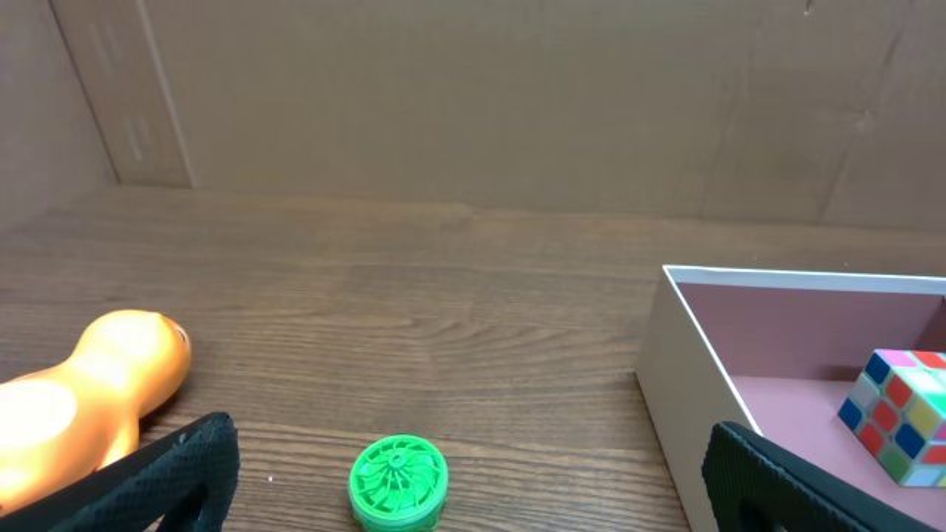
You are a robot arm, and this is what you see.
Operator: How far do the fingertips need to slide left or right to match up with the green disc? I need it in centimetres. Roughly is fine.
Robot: Left by 4 cm
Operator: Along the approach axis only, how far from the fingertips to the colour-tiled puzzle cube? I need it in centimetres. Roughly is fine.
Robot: 15 cm
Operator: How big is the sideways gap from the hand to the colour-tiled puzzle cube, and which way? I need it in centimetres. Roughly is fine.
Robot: Right by 25 cm
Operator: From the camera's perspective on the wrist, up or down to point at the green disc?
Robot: Down
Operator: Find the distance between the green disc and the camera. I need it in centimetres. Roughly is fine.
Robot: 24 cm
